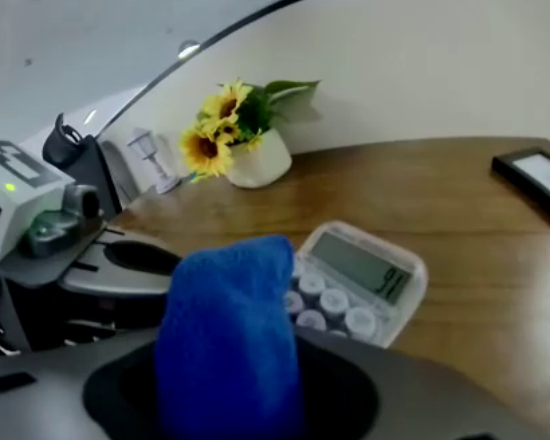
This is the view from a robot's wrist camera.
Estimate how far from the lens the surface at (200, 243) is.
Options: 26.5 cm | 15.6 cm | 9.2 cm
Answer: 26.5 cm
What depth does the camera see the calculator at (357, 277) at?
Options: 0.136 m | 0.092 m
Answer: 0.136 m
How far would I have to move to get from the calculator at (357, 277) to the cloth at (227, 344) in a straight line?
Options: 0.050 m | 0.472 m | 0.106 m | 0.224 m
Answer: 0.106 m
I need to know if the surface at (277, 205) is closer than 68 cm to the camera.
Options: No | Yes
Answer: Yes
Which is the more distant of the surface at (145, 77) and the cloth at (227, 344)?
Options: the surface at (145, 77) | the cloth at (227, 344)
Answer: the surface at (145, 77)
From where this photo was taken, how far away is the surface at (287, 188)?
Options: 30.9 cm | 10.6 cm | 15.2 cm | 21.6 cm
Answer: 30.9 cm
